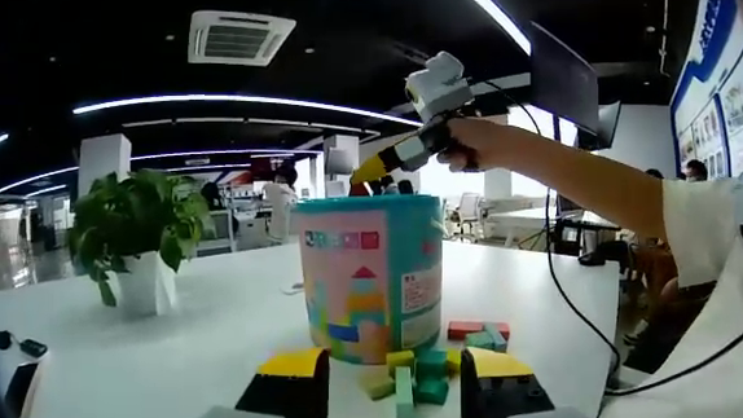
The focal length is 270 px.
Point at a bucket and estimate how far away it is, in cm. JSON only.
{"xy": [372, 249], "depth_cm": 29.1}
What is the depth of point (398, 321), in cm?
30.8
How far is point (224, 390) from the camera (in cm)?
23.4
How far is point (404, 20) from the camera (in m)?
2.35
